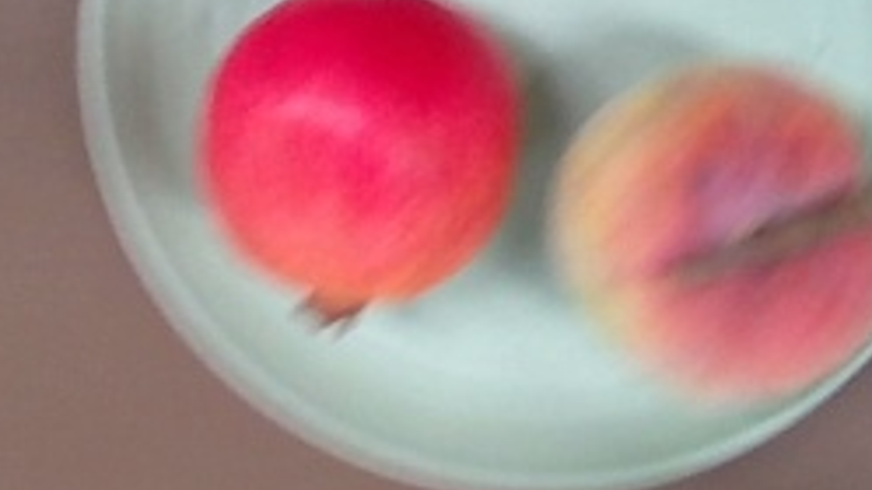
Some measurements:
Suppose this picture is shown in an ordinary, unmirrored preview. Does the pomegranate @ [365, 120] appear on the right or left side of the peach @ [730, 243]?
[1] right
[2] left
2
In the image, which direction should the peach be nudged to increase its distance from the pomegranate, right or left?
[1] right
[2] left
1
